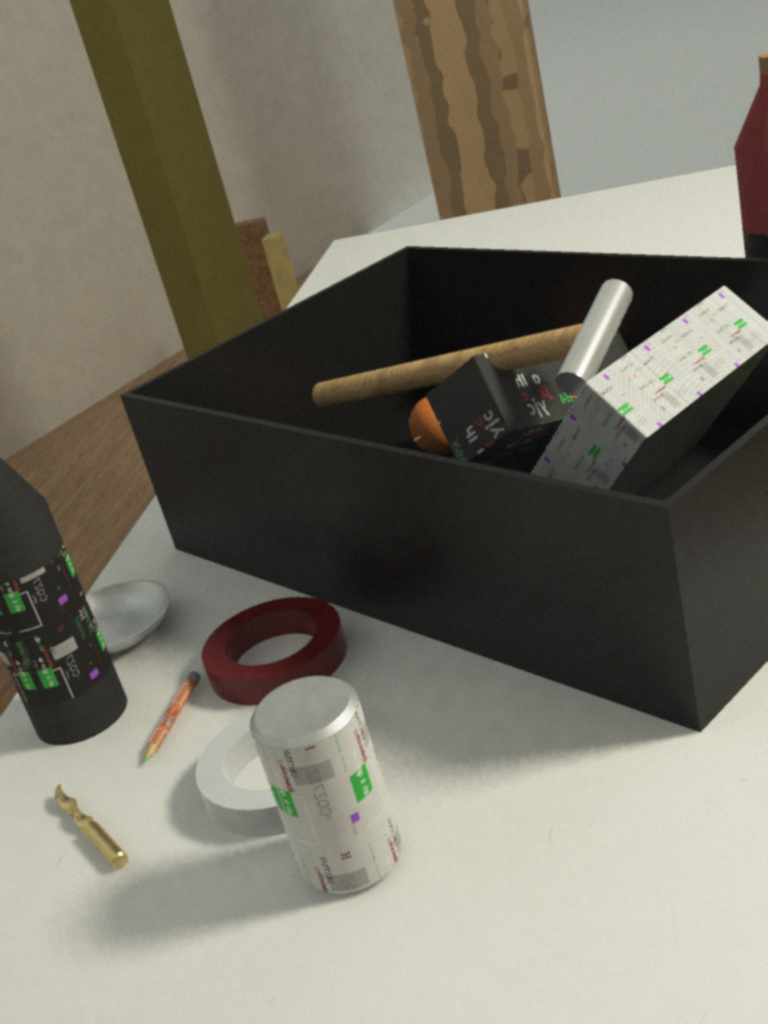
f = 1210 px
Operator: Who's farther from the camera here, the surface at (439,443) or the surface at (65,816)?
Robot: the surface at (439,443)
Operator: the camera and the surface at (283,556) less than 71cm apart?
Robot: nope
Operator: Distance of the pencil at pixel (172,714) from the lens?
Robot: ~94.0cm
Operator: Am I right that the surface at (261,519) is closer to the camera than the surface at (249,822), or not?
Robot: nope
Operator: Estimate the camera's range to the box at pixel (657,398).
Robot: ~93.1cm
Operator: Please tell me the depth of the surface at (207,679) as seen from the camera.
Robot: ~98.8cm
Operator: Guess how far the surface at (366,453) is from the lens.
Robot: ~90.3cm
